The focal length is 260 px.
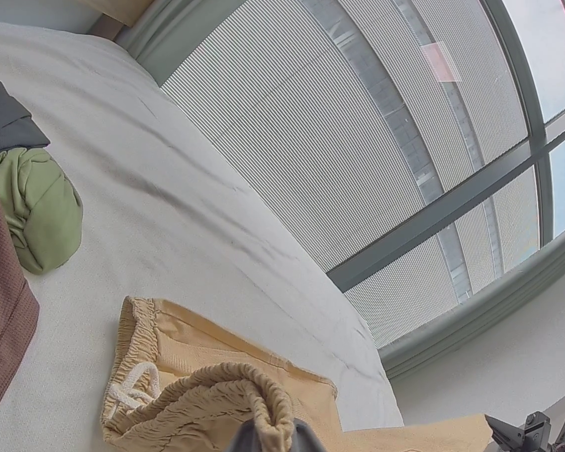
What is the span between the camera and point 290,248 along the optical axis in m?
1.029

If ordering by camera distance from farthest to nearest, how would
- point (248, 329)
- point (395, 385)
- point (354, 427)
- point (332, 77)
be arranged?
point (395, 385), point (332, 77), point (354, 427), point (248, 329)

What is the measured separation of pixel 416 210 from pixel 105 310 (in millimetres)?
1552

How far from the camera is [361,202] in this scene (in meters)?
1.374

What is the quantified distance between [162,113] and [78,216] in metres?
0.616

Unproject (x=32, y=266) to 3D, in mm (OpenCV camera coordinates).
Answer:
(-219, 22, 165)

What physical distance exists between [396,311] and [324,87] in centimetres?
139.6

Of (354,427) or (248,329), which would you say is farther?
(354,427)

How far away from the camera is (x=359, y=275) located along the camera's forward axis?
1.422m

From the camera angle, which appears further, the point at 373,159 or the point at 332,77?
the point at 373,159

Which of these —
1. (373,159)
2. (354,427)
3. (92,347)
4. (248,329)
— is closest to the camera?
(92,347)

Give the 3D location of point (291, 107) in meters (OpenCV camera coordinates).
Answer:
(0.044, -0.536, 1.146)

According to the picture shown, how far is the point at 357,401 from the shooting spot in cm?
59.8

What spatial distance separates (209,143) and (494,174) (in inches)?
59.64

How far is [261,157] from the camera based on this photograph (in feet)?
3.998

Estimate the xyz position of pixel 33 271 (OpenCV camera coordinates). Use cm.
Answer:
(-22.0, 2.7, 16.6)

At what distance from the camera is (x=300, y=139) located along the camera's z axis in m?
1.208

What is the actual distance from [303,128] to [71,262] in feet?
3.715

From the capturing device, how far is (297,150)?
1.229 m

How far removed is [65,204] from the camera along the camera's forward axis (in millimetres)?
203

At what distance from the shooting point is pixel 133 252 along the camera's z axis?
295 millimetres

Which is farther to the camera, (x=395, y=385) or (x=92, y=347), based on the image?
(x=395, y=385)

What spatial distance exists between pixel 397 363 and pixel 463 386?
1.773ft
